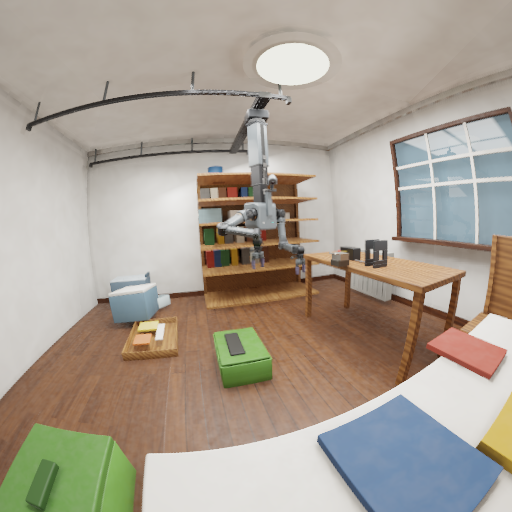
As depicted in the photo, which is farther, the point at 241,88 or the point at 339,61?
the point at 241,88

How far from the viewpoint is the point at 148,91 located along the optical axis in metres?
1.78

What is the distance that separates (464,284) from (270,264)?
2719 mm

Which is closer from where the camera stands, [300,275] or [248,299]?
[248,299]

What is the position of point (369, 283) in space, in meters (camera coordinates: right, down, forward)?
(1.638, 0.397, 2.975)

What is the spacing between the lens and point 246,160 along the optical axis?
3.73 metres

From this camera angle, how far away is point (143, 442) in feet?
2.88

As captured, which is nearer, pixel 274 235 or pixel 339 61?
pixel 339 61

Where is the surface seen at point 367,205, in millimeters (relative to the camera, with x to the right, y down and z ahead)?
(1807, -818, 3307)

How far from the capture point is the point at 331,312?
275.1 centimetres

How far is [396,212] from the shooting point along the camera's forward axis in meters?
2.58

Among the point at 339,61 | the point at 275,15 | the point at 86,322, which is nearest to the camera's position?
the point at 275,15

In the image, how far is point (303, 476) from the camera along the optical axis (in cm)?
26.2

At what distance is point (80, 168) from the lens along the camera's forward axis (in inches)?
107.38

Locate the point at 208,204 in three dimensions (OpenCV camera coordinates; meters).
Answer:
(-0.719, -0.779, 3.318)

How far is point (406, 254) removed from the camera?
2.62 metres

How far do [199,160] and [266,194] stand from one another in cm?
198.1

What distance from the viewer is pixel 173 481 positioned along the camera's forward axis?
245 millimetres

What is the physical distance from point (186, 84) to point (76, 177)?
7.624 feet

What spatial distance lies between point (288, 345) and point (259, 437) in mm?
1109

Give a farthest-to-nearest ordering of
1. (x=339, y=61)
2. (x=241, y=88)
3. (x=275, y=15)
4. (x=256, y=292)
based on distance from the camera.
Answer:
1. (x=256, y=292)
2. (x=241, y=88)
3. (x=339, y=61)
4. (x=275, y=15)

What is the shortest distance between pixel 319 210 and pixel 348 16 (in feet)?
11.45

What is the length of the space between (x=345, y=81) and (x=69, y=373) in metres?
3.97
